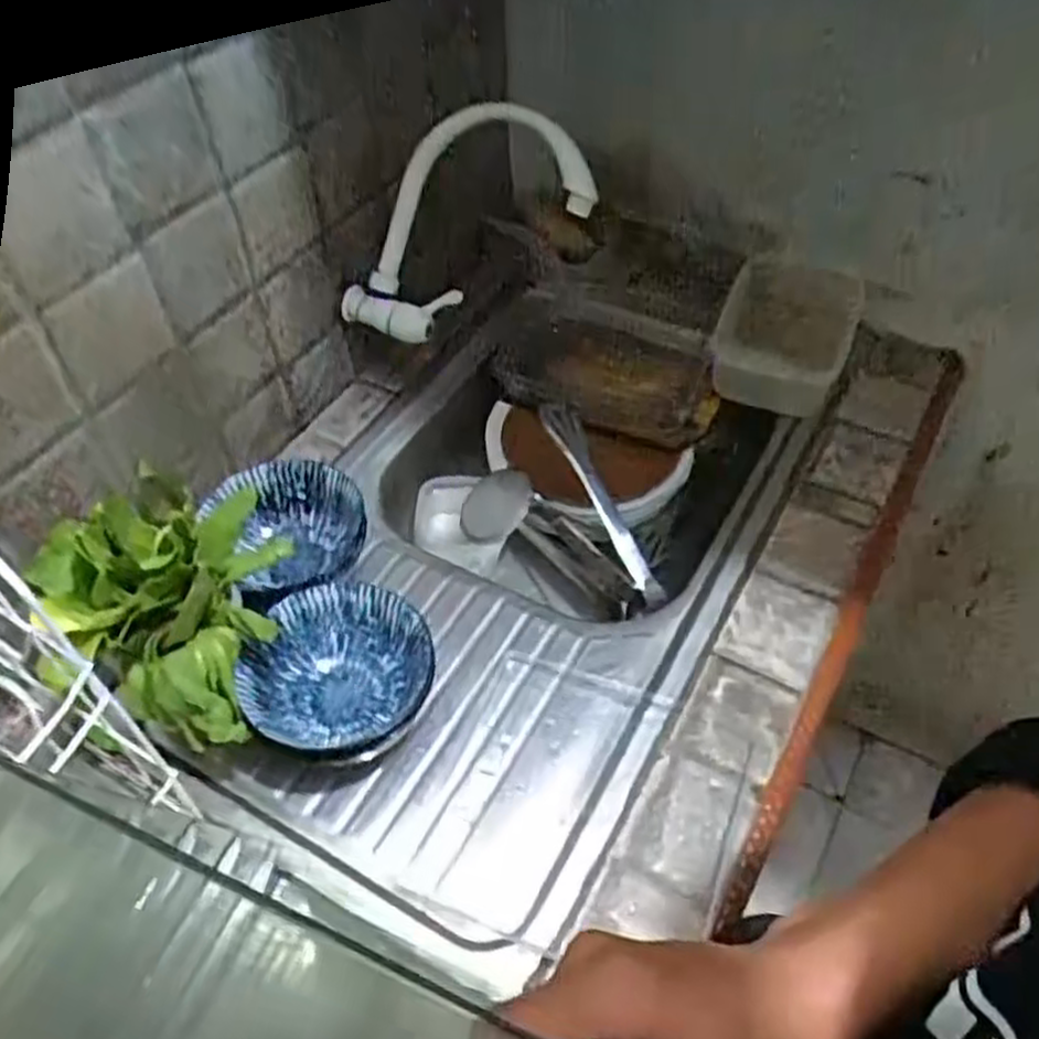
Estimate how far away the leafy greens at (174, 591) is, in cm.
63.5
